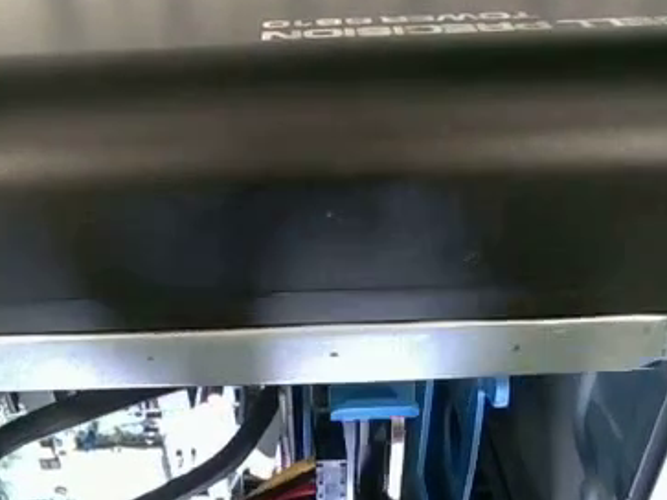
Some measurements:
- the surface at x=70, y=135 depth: 9.3 cm.
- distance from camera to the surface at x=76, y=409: 16.5 cm.
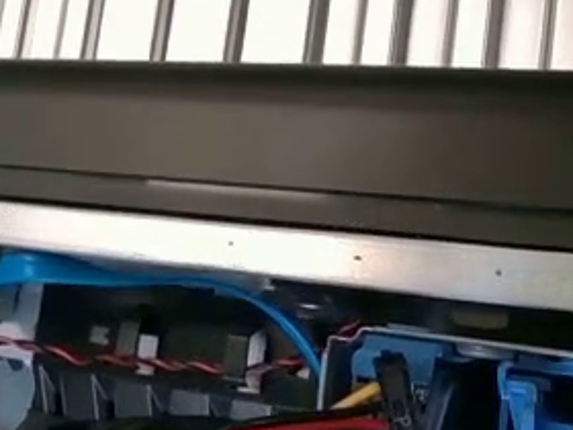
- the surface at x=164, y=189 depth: 18.1 cm.
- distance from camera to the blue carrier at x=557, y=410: 18.4 cm.
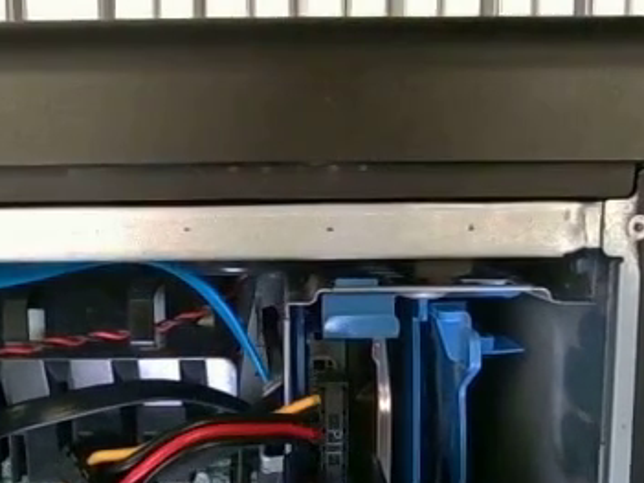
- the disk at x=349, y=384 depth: 16.5 cm.
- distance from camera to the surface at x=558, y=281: 16.2 cm.
